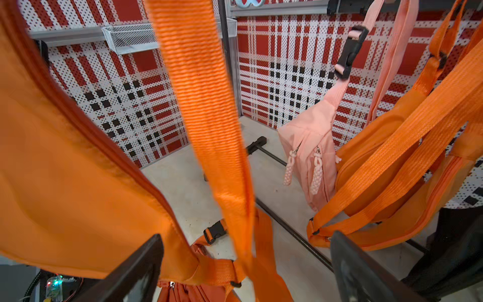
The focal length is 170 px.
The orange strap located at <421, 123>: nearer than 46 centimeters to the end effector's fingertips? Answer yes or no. Yes.
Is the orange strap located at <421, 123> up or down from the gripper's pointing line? Up.
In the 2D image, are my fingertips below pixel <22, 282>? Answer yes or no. No.
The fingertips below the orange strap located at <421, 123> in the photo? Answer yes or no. Yes.
